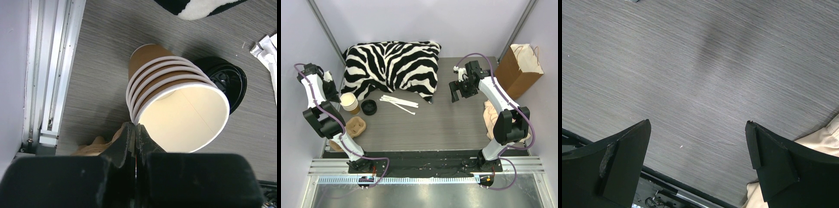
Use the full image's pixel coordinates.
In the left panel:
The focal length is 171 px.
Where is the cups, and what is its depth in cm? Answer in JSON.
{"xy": [173, 95], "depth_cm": 20.5}
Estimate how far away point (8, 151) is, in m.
0.311
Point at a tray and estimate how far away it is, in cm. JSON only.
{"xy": [97, 147], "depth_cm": 29.3}
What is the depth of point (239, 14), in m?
0.242
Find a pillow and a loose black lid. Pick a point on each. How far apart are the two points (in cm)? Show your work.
Pillow: at (203, 6), depth ≈ 21.2 cm
Loose black lid: at (227, 82), depth ≈ 26.2 cm
Difference in the image plane ≈ 10.6 cm
Depth difference = 26.2 - 21.2 = 5.0 cm
Distance = sqrt(difference in the image plane^2 + depth difference^2) = sqrt(10.6^2 + 5.0^2) = 11.7 cm
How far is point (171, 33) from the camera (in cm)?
24.5
